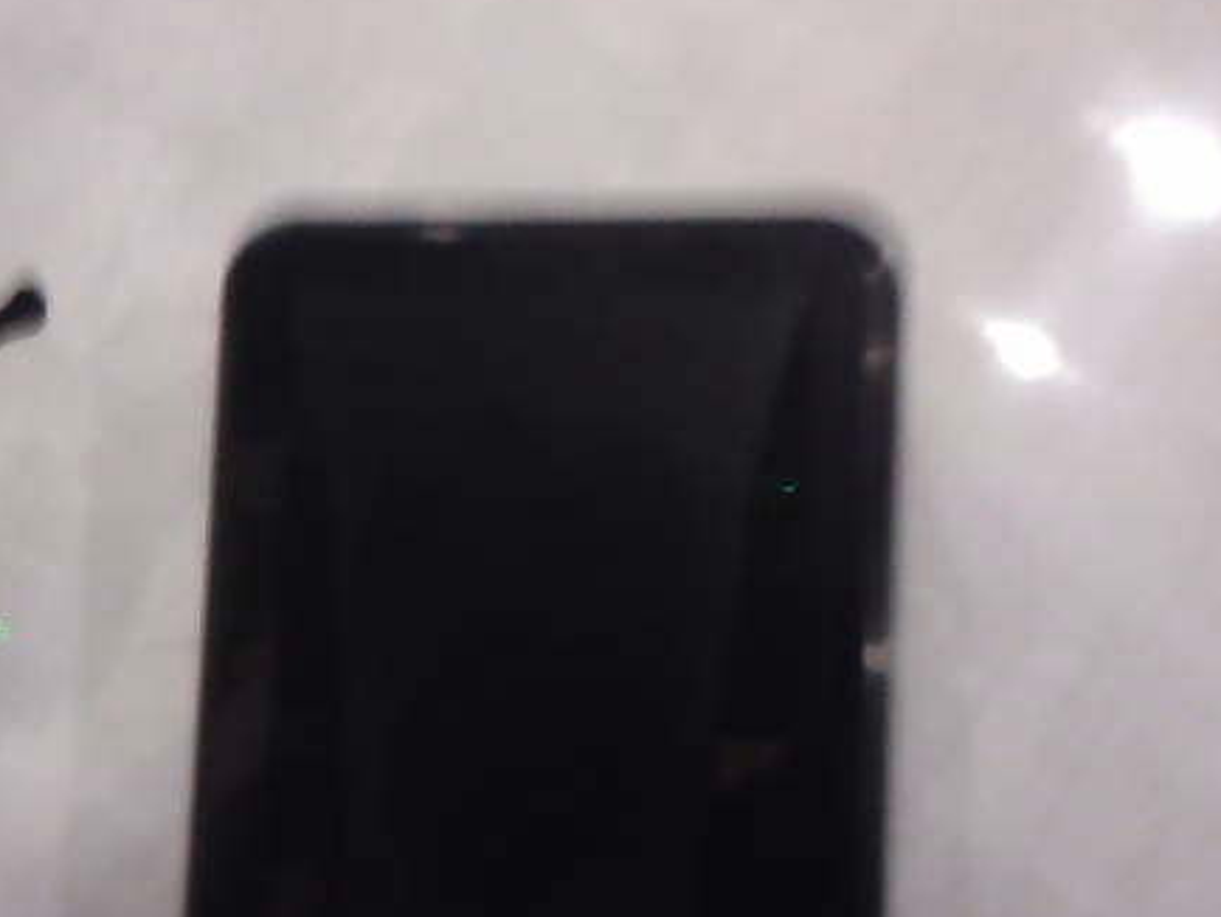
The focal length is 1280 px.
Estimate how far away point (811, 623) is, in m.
0.11
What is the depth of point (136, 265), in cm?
12.8
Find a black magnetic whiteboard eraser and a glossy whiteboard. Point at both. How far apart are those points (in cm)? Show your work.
Black magnetic whiteboard eraser: pixel (533, 738), depth ≈ 10.7 cm
Glossy whiteboard: pixel (1194, 682), depth ≈ 10.7 cm
Gap across the image ≈ 5.5 cm
Depth gap = 10.7 - 10.7 = 0.0 cm
Straight-line distance = √(gap across the image² + depth gap²) = √(5.5² + 0.0²) = 5.5 cm
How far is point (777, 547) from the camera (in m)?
0.11
